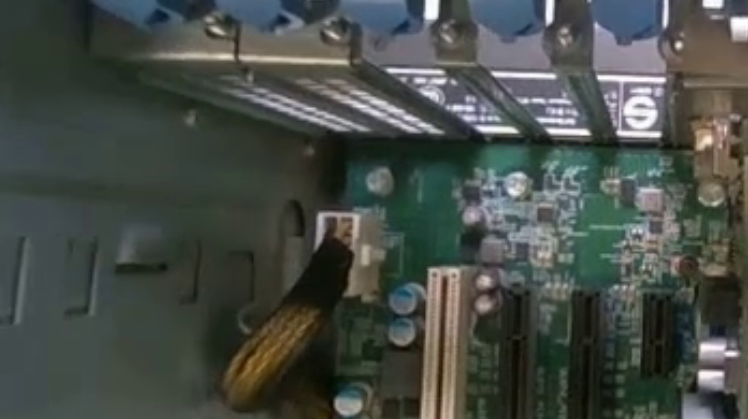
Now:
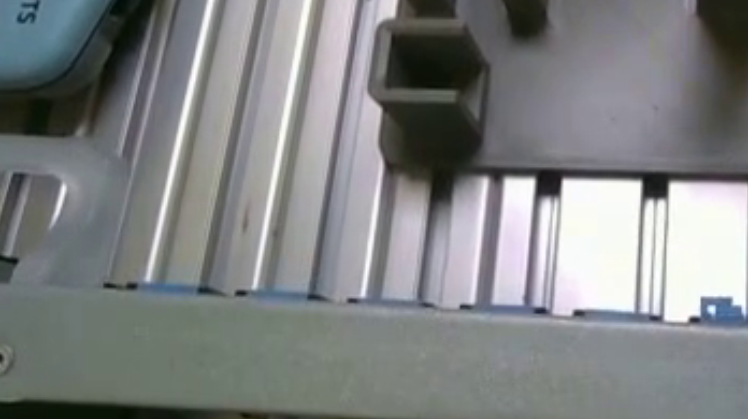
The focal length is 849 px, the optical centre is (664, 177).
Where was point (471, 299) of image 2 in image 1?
hidden
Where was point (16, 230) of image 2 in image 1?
out of view
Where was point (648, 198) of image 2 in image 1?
out of view
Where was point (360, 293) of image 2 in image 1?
out of view
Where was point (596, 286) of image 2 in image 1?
out of view
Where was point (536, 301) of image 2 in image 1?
hidden
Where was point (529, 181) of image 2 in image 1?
out of view
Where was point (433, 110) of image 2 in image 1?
out of view
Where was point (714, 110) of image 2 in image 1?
out of view
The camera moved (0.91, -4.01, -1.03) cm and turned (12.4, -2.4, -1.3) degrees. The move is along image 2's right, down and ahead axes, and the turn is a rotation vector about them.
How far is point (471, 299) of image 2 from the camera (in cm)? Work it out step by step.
Match in image 1: hidden, so can't triangulate
Depth by eye: about 29.9 cm
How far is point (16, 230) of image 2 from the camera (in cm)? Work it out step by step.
Match in image 1: out of view, so can't triangulate
Depth by eye: about 30.5 cm
